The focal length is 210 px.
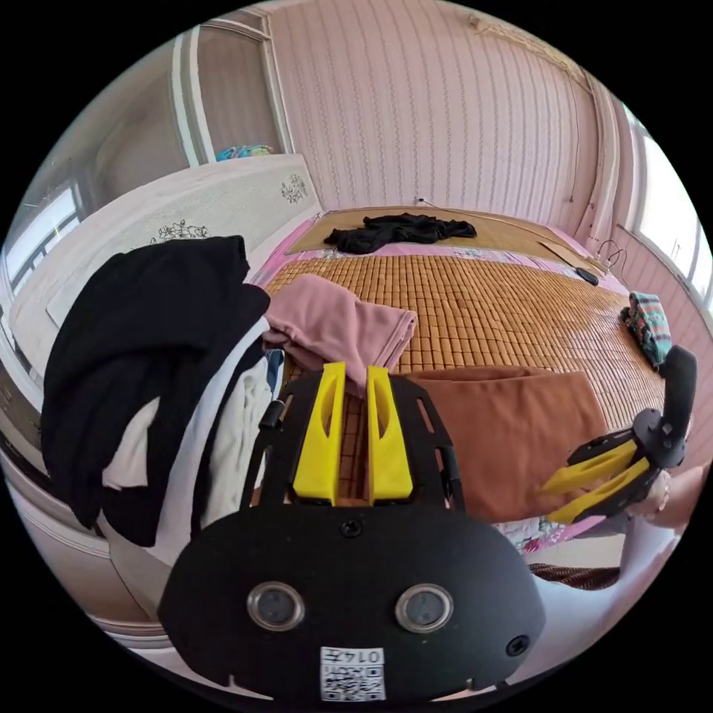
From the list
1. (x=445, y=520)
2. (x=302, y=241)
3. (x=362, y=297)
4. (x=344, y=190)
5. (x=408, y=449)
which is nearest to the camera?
(x=445, y=520)

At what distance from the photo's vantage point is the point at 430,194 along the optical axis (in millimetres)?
1319

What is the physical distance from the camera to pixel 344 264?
2.541 ft

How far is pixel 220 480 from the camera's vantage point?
0.183 metres

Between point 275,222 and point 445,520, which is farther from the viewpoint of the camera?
point 275,222

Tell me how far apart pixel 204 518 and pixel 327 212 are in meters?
1.983

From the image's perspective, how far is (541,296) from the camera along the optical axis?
0.548m

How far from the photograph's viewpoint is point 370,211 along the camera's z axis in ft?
4.479

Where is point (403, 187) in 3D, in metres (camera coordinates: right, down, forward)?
(0.364, -1.420, 1.310)

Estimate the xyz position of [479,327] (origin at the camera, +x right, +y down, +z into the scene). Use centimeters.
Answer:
(30.9, -9.3, 47.8)

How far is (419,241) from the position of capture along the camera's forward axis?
0.850m

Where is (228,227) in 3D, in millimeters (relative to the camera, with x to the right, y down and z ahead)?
(-497, -518, 605)

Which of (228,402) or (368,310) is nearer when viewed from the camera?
(228,402)

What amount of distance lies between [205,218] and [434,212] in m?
1.490

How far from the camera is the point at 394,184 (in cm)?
130.1

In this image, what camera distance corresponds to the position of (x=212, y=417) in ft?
0.591

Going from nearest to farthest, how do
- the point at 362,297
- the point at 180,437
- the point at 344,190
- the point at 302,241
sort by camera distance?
the point at 180,437
the point at 362,297
the point at 302,241
the point at 344,190

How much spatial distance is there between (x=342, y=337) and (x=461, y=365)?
0.258 m

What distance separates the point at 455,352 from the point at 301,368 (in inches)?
13.71

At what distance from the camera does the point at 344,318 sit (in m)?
0.438

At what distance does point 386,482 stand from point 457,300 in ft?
1.985

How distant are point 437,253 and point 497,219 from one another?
1.059 meters

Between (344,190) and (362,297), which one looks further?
(344,190)
